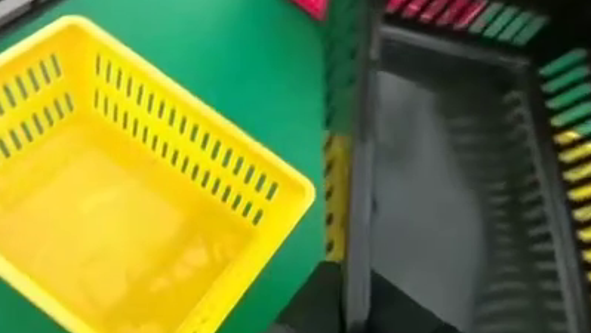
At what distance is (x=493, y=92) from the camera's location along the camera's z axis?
17.0cm

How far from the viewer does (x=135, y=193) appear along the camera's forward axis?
262 mm

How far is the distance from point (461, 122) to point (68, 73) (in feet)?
0.643

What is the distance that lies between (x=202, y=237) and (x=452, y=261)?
0.503 feet

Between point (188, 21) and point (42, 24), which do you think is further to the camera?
point (188, 21)

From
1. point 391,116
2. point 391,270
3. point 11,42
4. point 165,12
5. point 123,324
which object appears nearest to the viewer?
point 391,270

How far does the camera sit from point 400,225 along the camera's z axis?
0.139 meters

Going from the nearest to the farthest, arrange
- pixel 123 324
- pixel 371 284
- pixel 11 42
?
pixel 371 284, pixel 123 324, pixel 11 42

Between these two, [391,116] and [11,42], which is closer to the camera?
[391,116]

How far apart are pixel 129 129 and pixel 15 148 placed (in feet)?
0.190

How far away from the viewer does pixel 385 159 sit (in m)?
0.148

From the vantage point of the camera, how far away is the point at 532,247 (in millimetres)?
147

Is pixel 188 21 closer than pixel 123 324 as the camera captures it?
No

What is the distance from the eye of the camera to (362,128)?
0.297ft

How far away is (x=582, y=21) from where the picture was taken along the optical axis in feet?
0.529

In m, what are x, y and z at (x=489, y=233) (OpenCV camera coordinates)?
(0.059, 0.021, 0.146)

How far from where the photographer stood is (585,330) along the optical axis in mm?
137

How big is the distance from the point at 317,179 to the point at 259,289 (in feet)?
0.270

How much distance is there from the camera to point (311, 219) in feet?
0.929

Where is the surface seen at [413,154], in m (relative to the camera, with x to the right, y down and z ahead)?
(0.037, -0.003, 0.151)

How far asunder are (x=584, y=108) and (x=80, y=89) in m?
0.236

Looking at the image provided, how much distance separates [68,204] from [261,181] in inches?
4.06

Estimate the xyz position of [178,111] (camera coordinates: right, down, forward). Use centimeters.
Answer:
(-5.8, -2.7, 23.8)
